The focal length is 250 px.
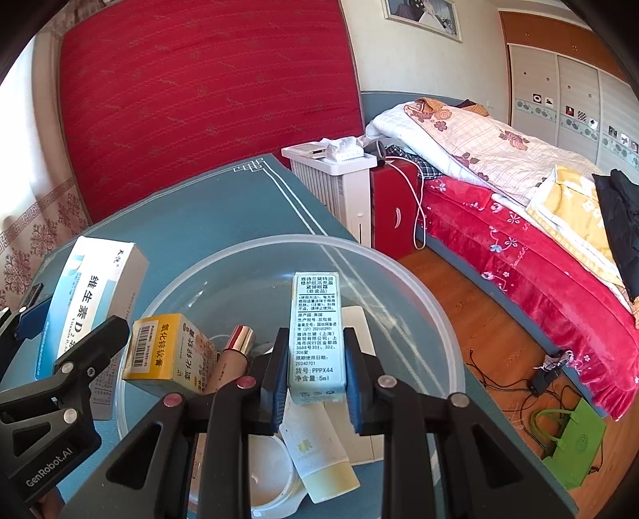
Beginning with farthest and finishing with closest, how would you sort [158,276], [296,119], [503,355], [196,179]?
[296,119] → [503,355] → [196,179] → [158,276]

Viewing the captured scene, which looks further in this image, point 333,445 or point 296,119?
point 296,119

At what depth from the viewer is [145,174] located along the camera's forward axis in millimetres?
928

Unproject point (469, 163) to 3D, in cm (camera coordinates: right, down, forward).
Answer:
(75.4, -52.8, 93.1)

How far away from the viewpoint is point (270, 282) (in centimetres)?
20.9

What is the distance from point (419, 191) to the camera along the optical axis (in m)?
1.052

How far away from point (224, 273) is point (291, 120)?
125.5 cm

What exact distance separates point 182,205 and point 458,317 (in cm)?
108.3

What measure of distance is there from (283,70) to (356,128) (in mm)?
588

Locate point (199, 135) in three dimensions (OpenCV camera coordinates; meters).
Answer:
(-0.561, -0.675, 0.973)

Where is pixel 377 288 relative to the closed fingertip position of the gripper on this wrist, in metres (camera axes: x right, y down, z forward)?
(0.045, -0.025, 0.046)

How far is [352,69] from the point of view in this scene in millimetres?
1114

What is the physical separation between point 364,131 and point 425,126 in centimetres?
42.5

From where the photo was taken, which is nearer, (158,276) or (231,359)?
(231,359)

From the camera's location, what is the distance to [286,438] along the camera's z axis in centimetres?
9.8

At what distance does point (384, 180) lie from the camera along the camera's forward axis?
92.0 cm

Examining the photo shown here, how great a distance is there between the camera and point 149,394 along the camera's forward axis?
0.148 metres

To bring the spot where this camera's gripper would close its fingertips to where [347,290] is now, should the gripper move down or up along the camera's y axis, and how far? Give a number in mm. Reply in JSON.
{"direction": "up", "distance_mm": 23}

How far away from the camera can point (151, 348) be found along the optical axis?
0.374ft

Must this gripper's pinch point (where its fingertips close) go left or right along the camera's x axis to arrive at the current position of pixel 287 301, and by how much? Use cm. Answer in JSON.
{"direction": "left", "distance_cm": 2.2}

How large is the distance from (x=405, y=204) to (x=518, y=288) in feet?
2.119

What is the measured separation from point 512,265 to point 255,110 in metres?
1.411

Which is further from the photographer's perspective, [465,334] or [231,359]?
[465,334]

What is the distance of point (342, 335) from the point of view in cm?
10.7

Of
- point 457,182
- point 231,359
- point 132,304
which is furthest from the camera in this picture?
point 457,182

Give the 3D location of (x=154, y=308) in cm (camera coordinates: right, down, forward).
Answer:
(-12.8, 2.8, 16.7)

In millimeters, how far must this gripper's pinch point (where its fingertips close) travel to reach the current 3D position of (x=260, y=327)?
66
